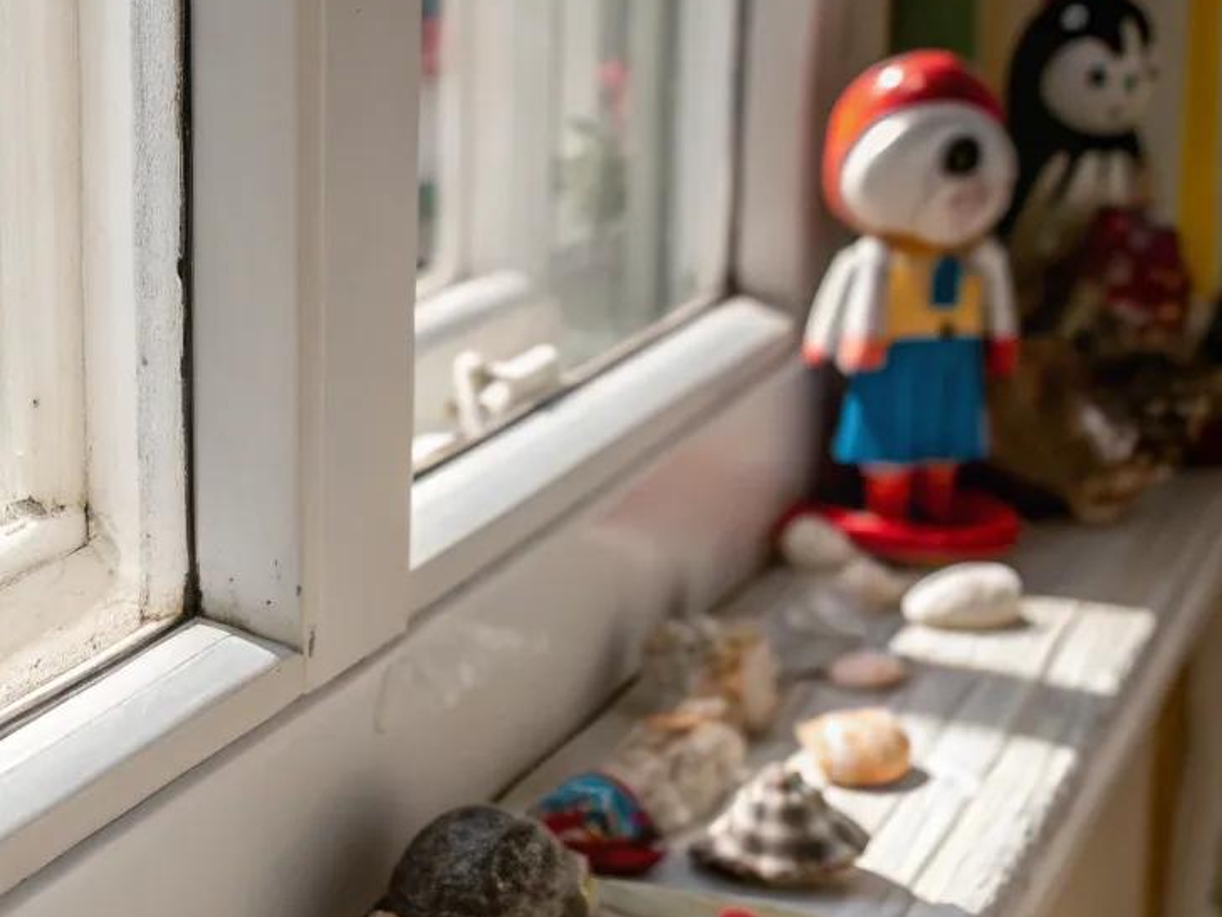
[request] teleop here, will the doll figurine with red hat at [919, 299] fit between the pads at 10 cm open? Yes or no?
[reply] Yes
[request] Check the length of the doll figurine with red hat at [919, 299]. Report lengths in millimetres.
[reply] 125 mm
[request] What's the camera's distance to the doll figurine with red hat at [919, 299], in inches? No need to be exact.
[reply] 36 in
